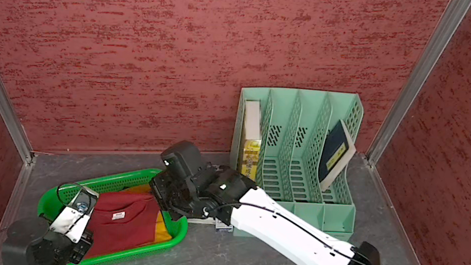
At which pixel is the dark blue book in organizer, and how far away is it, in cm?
(338, 148), 104.7 cm
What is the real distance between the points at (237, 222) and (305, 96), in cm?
62.8
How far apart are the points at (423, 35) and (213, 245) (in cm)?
78.3
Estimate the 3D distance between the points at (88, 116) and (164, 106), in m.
0.250
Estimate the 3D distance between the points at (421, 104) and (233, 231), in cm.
65.0
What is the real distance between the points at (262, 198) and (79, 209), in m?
0.287
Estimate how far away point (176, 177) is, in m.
0.637
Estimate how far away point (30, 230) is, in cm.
50.7
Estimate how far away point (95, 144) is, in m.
1.248
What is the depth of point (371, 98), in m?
1.099
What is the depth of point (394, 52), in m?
0.988
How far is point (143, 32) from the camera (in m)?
0.933
